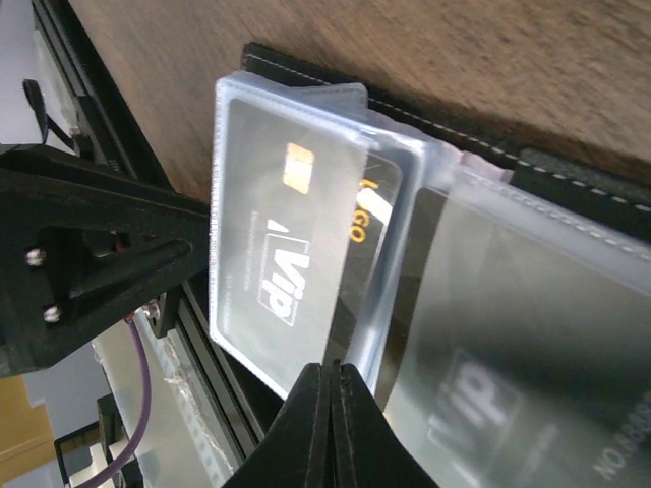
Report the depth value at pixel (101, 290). 15.1 cm.
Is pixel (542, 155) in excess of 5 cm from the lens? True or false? True.
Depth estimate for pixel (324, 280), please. 10.3 cm.
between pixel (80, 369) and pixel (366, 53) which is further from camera Pixel (80, 369).
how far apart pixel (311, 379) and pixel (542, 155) 6.2 cm.
